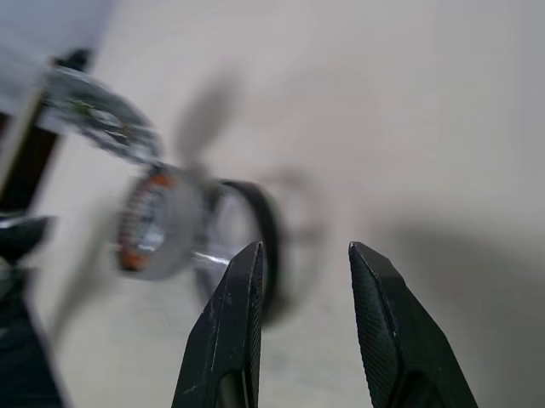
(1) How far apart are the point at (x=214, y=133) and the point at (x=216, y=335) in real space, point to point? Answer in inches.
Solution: 7.3
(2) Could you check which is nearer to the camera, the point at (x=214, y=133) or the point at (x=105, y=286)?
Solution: point at (x=214, y=133)
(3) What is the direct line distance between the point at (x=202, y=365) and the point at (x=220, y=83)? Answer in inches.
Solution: 8.8
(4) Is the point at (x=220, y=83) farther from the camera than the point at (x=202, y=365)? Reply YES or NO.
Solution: YES
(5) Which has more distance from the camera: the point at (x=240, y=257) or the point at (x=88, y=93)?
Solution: point at (x=88, y=93)
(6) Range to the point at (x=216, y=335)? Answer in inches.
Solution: 2.6
